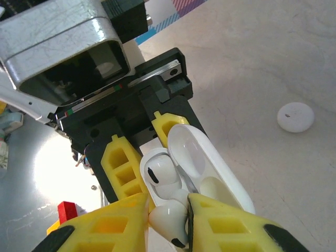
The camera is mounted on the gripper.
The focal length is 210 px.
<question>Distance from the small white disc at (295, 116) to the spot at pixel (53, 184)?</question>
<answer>About 22.3 inches.</answer>
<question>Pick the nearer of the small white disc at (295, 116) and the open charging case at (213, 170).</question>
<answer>The open charging case.</answer>
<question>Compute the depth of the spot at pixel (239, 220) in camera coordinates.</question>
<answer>About 2.7 inches.</answer>
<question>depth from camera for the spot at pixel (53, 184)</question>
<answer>About 21.1 inches.</answer>
